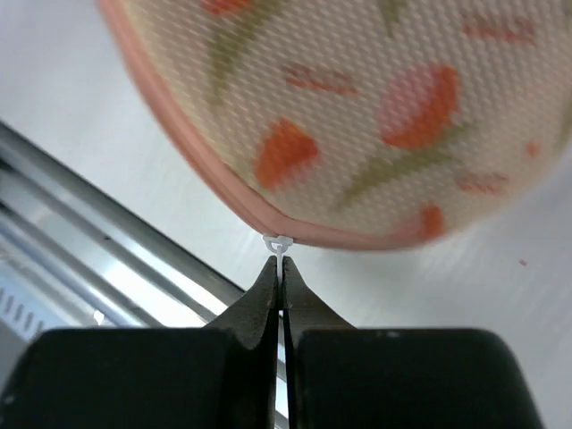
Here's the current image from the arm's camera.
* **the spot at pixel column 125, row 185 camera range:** 0.22 m.
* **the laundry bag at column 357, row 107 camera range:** 0.11 m.
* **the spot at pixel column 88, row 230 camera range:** 0.24 m.
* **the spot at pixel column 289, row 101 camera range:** 0.11 m.
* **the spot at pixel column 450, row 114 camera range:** 0.11 m.
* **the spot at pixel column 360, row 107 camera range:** 0.11 m.
